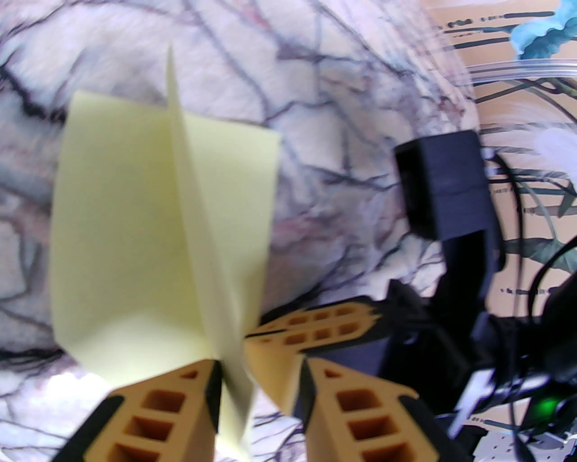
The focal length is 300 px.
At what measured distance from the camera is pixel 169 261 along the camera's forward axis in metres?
0.119

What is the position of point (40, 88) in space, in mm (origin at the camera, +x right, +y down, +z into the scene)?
(-84, -51, 81)

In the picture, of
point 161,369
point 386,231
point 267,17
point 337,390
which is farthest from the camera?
point 386,231

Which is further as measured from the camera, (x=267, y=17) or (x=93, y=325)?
(x=267, y=17)

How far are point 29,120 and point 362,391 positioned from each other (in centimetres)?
14.1

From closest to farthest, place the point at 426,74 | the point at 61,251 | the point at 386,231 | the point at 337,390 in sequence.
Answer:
the point at 337,390, the point at 61,251, the point at 386,231, the point at 426,74

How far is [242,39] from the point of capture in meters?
0.136

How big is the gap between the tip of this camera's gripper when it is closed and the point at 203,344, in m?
0.045

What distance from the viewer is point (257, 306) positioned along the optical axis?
147 mm

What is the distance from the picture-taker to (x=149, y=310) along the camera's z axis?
0.114 meters

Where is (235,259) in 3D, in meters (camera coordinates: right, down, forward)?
(-0.012, 0.017, 0.139)

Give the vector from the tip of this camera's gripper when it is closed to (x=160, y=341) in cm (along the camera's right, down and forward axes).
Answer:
(-3.8, 0.5, 2.5)

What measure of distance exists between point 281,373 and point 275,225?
2.87 inches

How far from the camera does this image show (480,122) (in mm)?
565

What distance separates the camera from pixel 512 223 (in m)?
0.507

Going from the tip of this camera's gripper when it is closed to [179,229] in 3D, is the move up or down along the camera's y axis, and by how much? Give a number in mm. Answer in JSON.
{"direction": "up", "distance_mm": 43}

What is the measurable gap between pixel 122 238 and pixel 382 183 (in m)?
0.186

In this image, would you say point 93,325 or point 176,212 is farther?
point 176,212

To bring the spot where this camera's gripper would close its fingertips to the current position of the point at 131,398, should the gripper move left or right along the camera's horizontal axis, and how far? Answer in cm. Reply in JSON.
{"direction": "left", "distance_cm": 2.8}

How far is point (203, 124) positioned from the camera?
12.6 cm

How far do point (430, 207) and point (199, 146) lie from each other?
0.098 meters

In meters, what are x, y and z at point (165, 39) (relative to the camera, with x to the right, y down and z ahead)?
(-0.043, -0.082, 0.111)

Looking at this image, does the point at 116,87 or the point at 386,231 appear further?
the point at 386,231

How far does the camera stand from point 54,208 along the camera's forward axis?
0.294 ft

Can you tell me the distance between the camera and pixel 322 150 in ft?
0.570

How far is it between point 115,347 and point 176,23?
146 mm

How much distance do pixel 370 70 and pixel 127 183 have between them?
0.206 meters
